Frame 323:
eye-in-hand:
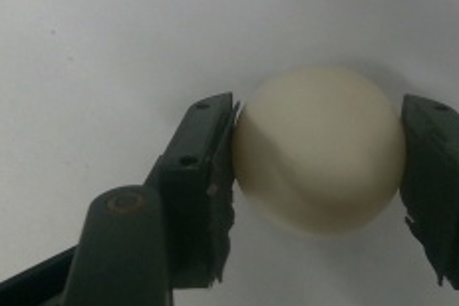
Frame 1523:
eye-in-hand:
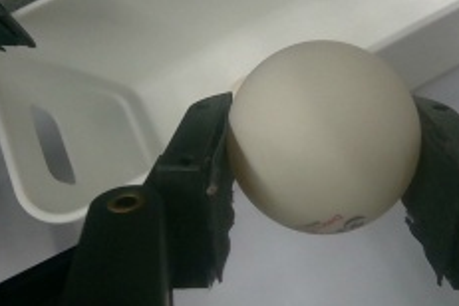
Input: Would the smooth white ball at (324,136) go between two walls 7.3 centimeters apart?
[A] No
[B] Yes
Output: [B]
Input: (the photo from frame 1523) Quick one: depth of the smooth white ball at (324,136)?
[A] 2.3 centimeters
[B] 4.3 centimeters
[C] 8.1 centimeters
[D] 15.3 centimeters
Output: [C]
